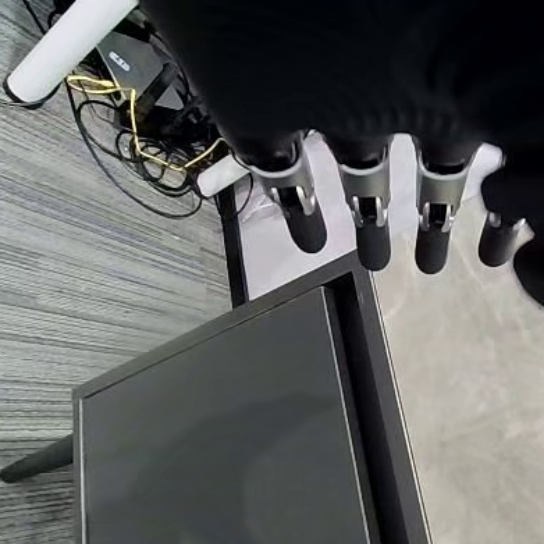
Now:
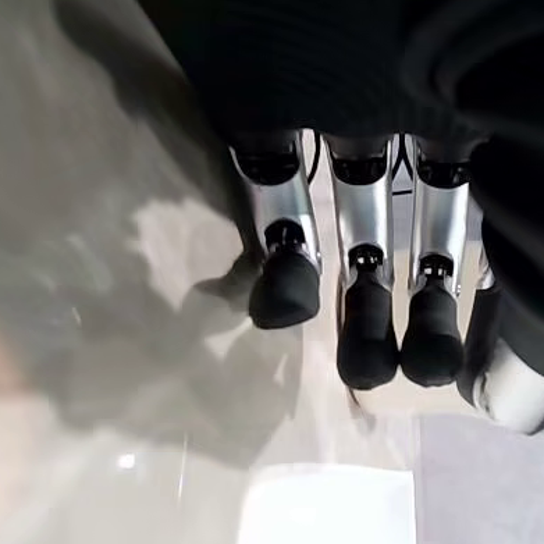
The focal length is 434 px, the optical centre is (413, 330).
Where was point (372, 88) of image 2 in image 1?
on the gripper
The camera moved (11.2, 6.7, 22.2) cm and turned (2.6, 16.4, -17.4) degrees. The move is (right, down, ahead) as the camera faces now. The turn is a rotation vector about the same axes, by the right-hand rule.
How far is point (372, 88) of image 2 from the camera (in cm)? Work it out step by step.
Match in image 1: it moves with the camera, so can't triangulate
Depth ≈ 6.9 cm
